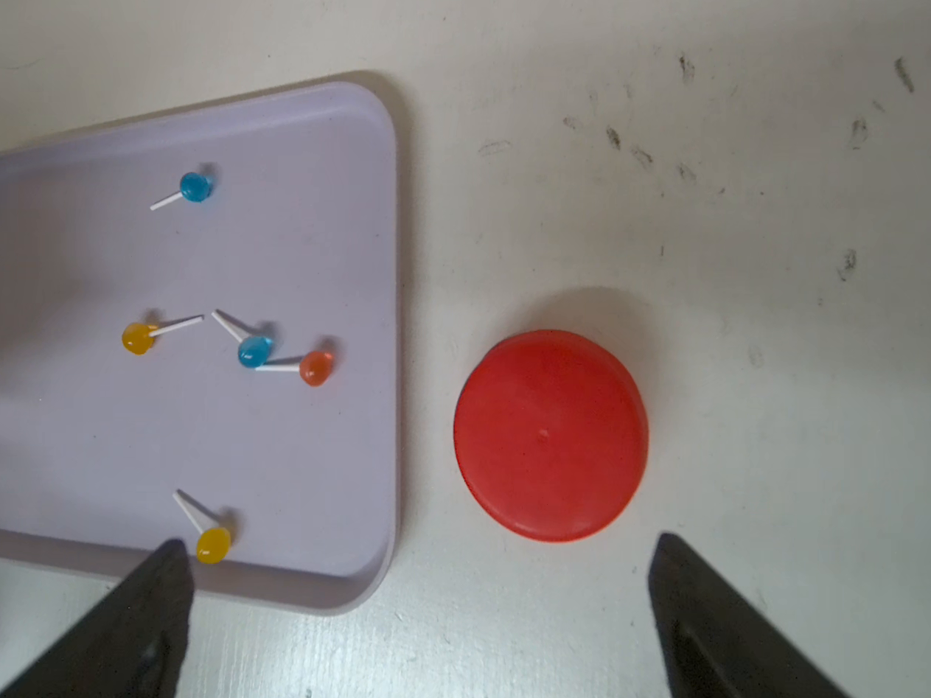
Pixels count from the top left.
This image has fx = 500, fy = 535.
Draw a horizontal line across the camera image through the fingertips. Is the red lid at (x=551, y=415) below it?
no
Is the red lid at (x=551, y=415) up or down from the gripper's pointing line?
down
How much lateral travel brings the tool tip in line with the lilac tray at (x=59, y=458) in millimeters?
196 mm to the left
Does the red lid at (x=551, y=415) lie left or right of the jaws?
right
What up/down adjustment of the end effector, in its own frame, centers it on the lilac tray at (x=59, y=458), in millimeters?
115 mm down
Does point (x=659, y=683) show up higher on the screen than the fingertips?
no
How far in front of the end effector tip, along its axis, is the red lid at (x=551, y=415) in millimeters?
roughly 73 mm
